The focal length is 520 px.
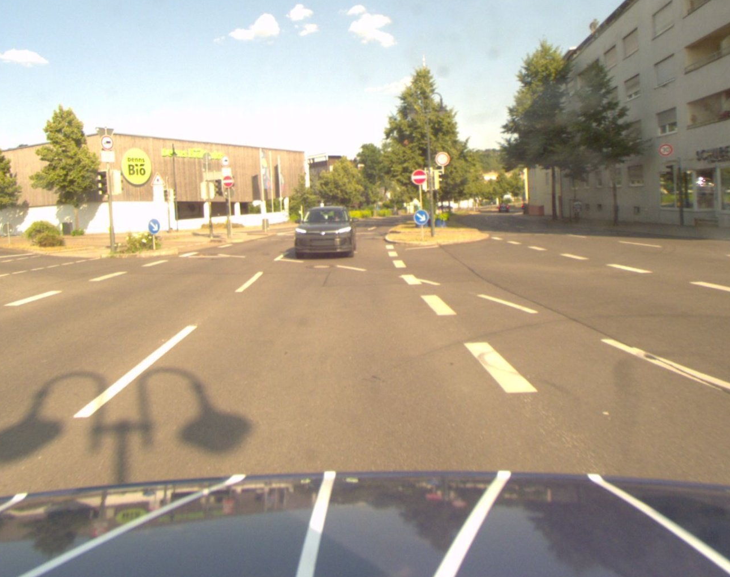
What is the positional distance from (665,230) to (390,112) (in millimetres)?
21285

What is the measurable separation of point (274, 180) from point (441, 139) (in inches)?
944

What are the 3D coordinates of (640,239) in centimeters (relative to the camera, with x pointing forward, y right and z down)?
(2095, 1069, -202)

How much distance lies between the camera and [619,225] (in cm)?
3090

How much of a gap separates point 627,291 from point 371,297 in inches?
178

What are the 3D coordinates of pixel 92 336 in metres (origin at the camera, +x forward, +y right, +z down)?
(7.12, -3.85, 0.65)

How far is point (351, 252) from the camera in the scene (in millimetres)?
16511

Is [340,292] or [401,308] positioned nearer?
[401,308]

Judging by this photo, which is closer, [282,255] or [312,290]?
[312,290]

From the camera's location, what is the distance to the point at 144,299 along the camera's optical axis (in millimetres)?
9913

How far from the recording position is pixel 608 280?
10988 mm

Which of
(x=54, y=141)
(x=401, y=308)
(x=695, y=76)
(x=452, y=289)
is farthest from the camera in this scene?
(x=54, y=141)

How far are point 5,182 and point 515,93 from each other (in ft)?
144

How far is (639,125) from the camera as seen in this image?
3202cm

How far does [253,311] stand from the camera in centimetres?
863

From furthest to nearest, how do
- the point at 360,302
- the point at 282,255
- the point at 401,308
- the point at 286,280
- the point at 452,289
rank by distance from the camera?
the point at 282,255 → the point at 286,280 → the point at 452,289 → the point at 360,302 → the point at 401,308

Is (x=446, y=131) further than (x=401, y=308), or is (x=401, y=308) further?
(x=446, y=131)

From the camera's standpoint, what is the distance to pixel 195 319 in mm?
8155

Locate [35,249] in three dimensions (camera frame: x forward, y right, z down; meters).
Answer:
(21.68, -14.59, -1.68)

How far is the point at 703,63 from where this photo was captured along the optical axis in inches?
995

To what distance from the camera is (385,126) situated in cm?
3981

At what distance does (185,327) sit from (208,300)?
7.27ft

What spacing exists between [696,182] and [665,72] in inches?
266
